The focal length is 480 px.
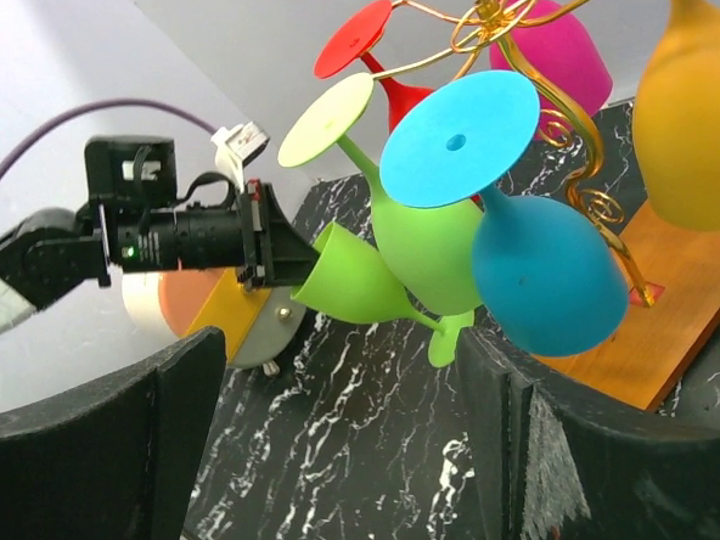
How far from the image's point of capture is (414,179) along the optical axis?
209 mm

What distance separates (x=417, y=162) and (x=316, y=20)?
669mm

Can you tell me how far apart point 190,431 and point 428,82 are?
0.769m

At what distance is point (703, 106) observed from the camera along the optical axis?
22.5 cm

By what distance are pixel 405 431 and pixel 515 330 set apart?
0.981 feet

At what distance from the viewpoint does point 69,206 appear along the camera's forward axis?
0.795 meters

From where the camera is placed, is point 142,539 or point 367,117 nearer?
point 142,539

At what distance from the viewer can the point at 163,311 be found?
63.0 cm

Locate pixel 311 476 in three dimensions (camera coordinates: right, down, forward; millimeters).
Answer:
(-60, 258, 591)

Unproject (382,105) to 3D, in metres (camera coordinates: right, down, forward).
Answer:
(0.041, -0.296, 0.866)

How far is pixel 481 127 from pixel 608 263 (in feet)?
0.392

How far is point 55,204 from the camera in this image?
0.782 metres

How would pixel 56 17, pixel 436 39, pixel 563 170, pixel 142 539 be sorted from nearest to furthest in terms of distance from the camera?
pixel 142 539, pixel 563 170, pixel 436 39, pixel 56 17

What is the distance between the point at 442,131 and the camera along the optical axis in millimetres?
216

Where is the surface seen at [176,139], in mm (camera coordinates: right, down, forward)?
(-352, -251, 926)

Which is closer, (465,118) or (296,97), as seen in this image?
(465,118)

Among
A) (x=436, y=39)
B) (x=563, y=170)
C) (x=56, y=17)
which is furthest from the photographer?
(x=56, y=17)

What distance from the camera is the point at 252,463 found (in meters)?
0.675

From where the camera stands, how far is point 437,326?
0.523m

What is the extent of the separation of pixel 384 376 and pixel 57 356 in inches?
21.52

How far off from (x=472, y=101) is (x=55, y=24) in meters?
0.861

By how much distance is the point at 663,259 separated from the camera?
446 millimetres

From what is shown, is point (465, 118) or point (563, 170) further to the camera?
point (563, 170)
